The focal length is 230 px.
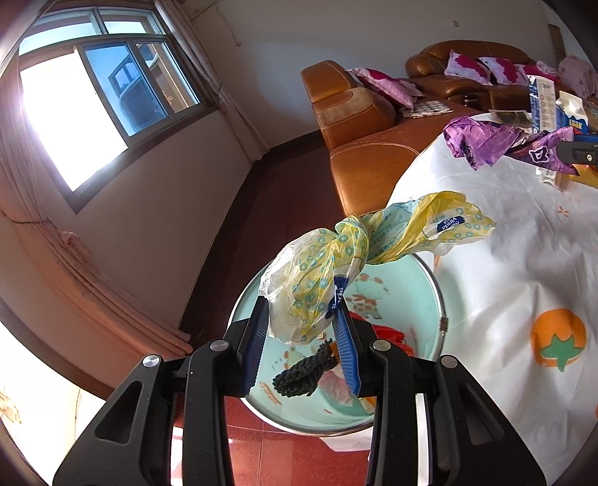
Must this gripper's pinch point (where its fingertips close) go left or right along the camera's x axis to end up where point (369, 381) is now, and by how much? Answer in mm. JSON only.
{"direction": "right", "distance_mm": 23}

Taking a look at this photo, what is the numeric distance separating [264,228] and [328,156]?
3.373 ft

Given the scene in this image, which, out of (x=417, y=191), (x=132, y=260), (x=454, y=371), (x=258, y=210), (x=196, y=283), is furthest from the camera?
(x=258, y=210)

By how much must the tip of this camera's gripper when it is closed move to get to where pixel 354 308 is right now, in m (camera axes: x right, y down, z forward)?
(0.091, 0.068, 0.231)

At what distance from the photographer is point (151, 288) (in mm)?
949

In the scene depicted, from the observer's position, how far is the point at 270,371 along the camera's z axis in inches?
10.32

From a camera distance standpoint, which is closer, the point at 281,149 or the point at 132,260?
the point at 132,260

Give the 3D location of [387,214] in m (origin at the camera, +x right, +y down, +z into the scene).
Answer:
(0.050, -0.018, 0.123)

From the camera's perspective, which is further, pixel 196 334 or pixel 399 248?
pixel 196 334

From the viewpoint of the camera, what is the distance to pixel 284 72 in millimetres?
2004

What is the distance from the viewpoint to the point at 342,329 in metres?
0.095

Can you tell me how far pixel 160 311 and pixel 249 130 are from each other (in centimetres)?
202.1

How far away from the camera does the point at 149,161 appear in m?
1.089

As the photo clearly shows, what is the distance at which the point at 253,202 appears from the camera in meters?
2.027

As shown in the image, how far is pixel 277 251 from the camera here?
1.370 meters

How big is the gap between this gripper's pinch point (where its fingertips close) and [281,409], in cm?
13.7

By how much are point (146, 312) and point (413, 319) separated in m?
0.914

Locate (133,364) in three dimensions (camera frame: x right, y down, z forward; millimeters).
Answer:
(-687, 492, 677)

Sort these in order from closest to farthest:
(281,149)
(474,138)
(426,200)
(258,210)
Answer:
(426,200)
(474,138)
(258,210)
(281,149)

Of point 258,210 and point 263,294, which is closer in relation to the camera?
point 263,294

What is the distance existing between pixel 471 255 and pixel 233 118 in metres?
2.499

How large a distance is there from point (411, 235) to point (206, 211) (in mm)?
1619

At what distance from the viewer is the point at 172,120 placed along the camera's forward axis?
139.7 centimetres

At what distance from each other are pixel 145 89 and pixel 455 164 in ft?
6.484

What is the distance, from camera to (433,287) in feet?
0.580

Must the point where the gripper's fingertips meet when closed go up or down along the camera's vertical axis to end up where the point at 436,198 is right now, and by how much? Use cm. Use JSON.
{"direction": "up", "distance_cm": 6.1}

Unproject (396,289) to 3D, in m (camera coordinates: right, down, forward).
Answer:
(0.124, 0.055, 0.273)
